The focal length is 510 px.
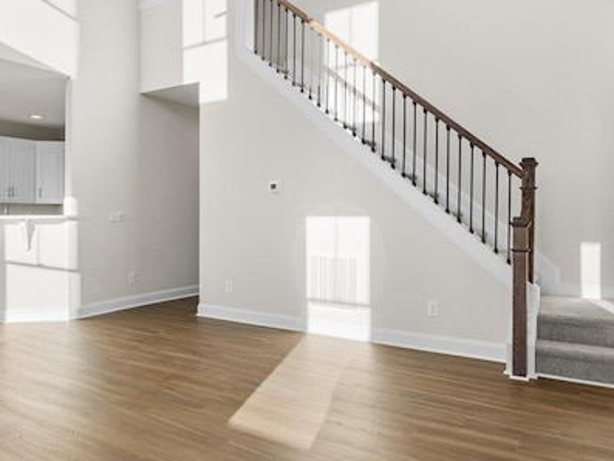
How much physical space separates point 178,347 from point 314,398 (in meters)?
1.67

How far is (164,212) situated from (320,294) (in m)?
2.88

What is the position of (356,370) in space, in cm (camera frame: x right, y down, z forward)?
(36, 107, 399)

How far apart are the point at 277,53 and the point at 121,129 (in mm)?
2270

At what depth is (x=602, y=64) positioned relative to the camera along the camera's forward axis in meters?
5.15

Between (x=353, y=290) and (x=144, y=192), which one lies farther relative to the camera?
(x=144, y=192)

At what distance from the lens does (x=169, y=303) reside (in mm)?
6724

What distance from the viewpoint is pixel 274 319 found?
5.48 m

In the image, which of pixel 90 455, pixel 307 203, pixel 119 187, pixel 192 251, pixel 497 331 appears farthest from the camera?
pixel 192 251

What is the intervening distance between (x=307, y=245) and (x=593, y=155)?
2820 millimetres

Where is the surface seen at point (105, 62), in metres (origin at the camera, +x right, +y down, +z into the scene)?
(-2.47, -2.06, 6.00)

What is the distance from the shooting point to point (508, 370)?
404 centimetres

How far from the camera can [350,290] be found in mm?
5030

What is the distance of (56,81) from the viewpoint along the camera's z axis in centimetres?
569

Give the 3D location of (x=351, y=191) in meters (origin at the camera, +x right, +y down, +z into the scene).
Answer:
(0.41, -0.38, 5.02)

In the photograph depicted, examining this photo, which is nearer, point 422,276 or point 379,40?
point 422,276

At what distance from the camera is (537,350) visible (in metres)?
4.03

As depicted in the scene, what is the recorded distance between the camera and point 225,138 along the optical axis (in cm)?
581

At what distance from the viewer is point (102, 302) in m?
6.03

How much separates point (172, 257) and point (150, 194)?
1.00m

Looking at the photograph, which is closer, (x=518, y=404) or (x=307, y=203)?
(x=518, y=404)

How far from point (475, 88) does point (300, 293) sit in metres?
2.84

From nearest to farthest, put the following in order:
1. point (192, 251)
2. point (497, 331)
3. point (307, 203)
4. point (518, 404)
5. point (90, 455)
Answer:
point (90, 455) < point (518, 404) < point (497, 331) < point (307, 203) < point (192, 251)
